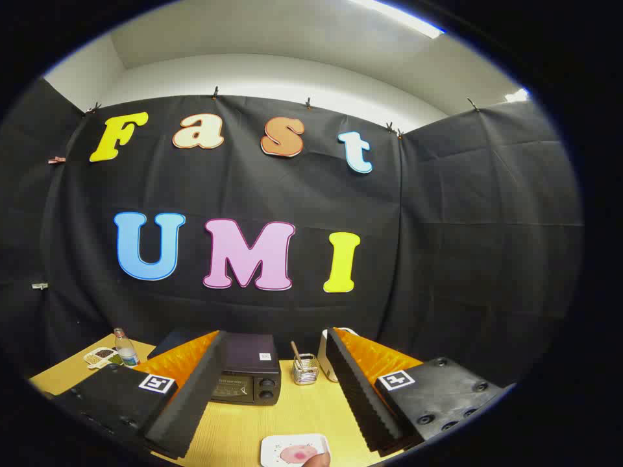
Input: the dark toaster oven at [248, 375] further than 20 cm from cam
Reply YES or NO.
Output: YES
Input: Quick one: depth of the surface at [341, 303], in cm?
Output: 90.9 cm, roughly.
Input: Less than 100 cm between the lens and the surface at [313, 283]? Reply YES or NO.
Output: YES
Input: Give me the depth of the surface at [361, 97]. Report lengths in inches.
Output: Somewhere near 45.9 in.
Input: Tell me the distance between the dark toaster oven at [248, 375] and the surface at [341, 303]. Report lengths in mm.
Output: Roughly 624 mm in a straight line.
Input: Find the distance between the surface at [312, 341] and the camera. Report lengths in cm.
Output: That's 84.0 cm.
